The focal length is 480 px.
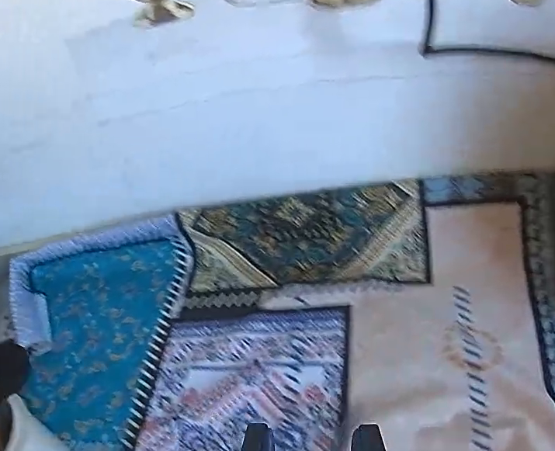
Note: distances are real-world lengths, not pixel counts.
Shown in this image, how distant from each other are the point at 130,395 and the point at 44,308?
183 millimetres

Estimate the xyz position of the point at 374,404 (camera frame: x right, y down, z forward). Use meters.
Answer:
(0.073, 0.133, 0.338)

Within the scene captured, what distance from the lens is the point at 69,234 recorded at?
1.775 ft

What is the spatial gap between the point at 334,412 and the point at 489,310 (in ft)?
0.537

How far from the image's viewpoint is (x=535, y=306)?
1.225ft

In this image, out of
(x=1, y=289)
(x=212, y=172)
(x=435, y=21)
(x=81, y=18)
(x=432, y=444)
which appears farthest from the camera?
(x=1, y=289)

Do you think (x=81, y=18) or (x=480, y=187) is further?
(x=480, y=187)

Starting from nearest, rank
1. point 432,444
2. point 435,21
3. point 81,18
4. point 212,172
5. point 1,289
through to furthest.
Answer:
point 432,444, point 435,21, point 81,18, point 212,172, point 1,289

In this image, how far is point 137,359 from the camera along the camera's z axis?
427mm

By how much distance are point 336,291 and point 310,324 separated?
4.1 centimetres

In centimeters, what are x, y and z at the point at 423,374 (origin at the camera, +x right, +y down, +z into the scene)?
(11.4, 11.3, 34.8)

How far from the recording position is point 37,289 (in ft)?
1.736

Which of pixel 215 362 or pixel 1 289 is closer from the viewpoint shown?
pixel 215 362

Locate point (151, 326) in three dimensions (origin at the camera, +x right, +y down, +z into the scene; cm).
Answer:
(-12.5, 9.6, 45.6)

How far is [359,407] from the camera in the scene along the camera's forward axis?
0.339 m

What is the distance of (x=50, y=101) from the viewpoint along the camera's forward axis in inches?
16.84

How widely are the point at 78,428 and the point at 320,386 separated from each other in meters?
0.224

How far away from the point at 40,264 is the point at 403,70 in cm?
45.9

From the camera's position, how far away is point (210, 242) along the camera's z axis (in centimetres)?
49.9

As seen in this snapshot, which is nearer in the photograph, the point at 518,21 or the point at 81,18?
the point at 518,21

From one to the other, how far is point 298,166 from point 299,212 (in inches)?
1.73

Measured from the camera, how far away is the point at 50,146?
0.464m

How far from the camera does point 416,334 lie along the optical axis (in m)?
0.378
